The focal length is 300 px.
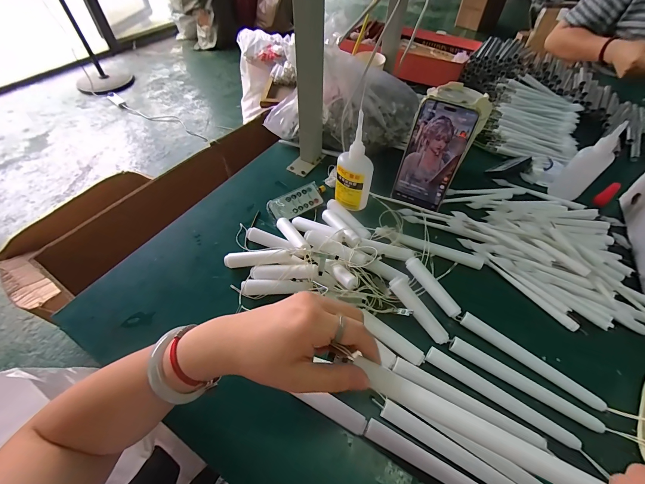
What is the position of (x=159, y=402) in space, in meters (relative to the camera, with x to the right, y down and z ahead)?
(-0.150, 0.148, 0.272)

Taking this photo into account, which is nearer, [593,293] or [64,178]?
[593,293]

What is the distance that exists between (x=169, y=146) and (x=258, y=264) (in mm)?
1890

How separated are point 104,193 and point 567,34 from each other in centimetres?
168.1

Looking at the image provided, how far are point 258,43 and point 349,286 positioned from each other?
156.0cm

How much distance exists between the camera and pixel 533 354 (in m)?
0.341

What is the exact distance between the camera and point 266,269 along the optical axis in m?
0.382

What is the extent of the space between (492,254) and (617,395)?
0.195 m

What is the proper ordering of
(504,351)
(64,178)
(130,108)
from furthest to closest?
(130,108)
(64,178)
(504,351)

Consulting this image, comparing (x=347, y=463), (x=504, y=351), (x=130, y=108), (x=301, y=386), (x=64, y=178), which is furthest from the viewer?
(x=130, y=108)

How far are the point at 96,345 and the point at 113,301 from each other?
0.177 feet

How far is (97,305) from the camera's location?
0.374 meters

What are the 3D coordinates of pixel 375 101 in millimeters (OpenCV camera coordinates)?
(98, -259, 546)

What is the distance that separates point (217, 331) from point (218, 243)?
0.735 ft

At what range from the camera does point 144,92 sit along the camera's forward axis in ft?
7.708

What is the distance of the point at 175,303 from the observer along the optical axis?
1.237ft

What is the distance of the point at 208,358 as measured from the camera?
0.223 meters

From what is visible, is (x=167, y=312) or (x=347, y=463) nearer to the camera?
(x=347, y=463)

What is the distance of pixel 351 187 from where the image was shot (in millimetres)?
448

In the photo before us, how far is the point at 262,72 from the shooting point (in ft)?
4.905

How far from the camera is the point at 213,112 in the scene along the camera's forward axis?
2114mm

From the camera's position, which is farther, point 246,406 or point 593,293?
point 593,293

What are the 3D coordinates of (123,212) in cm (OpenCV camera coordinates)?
(-50.7, -7.5, 75.1)
